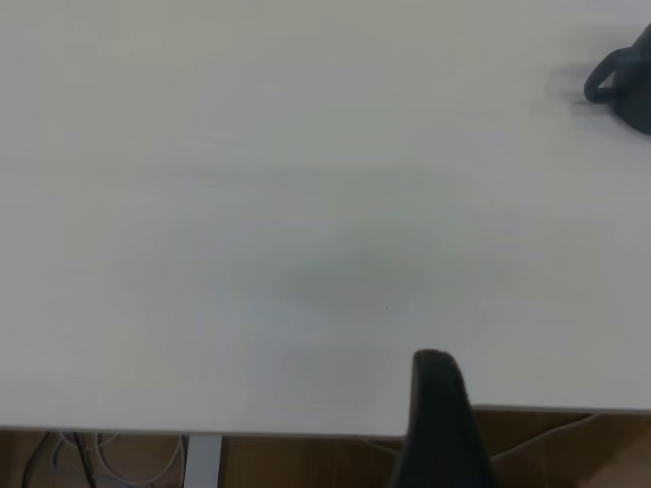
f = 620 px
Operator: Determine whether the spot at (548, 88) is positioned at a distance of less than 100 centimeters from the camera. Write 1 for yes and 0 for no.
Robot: 1
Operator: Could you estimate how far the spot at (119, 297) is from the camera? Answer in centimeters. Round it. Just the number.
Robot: 49
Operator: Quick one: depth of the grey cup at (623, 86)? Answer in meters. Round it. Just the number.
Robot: 0.54
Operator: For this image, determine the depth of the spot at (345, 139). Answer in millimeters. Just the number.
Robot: 559
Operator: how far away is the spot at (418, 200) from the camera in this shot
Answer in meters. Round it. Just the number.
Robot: 0.53
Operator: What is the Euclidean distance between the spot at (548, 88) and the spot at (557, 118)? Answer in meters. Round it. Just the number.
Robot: 0.03
